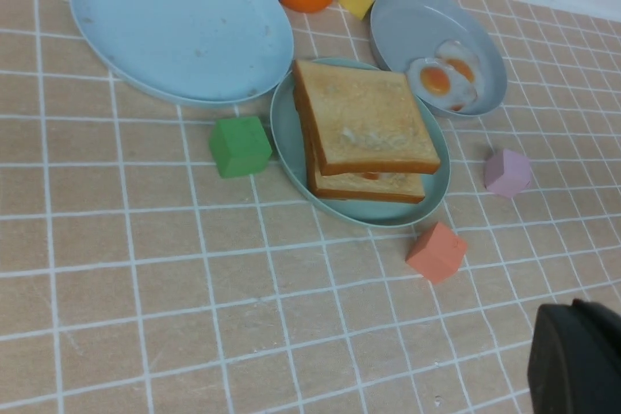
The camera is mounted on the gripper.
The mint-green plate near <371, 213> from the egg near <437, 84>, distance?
Best guess: 19.6 cm.
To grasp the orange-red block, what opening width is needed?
Somewhere near 4.3 cm.
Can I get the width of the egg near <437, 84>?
I'd estimate 8.3 cm.
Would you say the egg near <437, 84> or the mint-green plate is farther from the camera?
It would be the egg.
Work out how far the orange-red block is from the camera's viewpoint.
Around 45.0 cm.
